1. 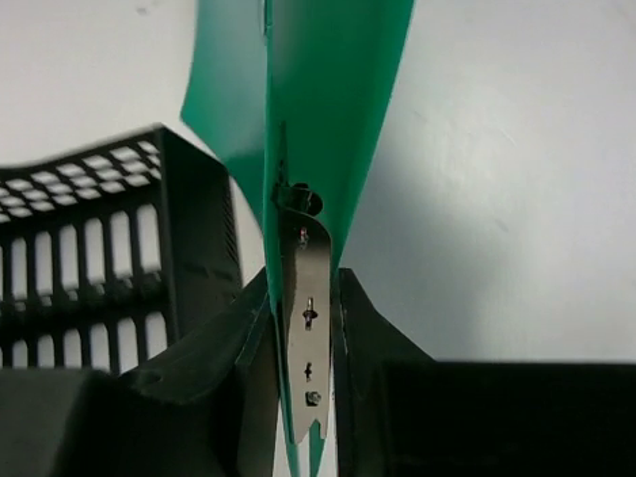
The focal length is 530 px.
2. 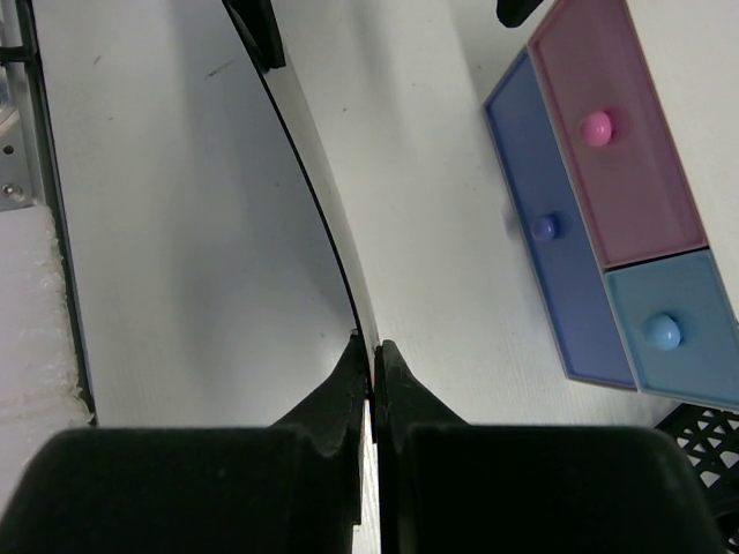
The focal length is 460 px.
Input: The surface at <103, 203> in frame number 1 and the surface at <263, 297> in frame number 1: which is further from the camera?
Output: The surface at <103, 203> in frame number 1.
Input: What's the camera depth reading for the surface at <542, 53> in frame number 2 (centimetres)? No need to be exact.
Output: ~27 cm.
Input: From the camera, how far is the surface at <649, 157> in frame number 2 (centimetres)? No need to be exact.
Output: ~21 cm.
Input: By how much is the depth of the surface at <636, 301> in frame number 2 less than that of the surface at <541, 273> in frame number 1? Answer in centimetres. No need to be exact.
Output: 6 cm.
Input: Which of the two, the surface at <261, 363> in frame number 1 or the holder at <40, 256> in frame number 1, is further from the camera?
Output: The holder at <40, 256> in frame number 1.
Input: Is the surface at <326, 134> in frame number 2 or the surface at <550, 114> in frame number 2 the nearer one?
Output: The surface at <550, 114> in frame number 2.
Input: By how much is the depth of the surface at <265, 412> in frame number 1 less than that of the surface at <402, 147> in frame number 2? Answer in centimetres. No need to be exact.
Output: 25 cm.
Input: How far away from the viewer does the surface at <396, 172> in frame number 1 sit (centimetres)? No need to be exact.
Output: ~34 cm.
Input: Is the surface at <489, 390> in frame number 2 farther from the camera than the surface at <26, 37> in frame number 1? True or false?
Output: False.
